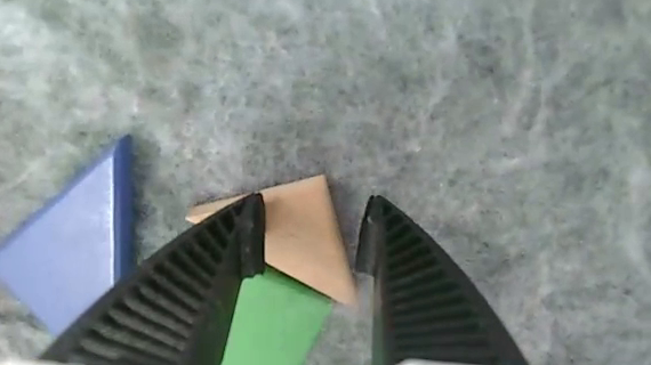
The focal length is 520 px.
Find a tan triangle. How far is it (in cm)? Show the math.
Position in the image: (303, 235)
Edges: (285, 183), (314, 288)
Size in the image = √((314 - 285)² + (288 - 183)²) = 109 px
True size ≈ 2.7 cm
Distance from the camera = focal length × true size / size in the image = 520 × 2.7 / 109 = 12.9 cm
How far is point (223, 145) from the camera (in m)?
0.13
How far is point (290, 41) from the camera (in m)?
0.12
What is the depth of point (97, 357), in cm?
7.9
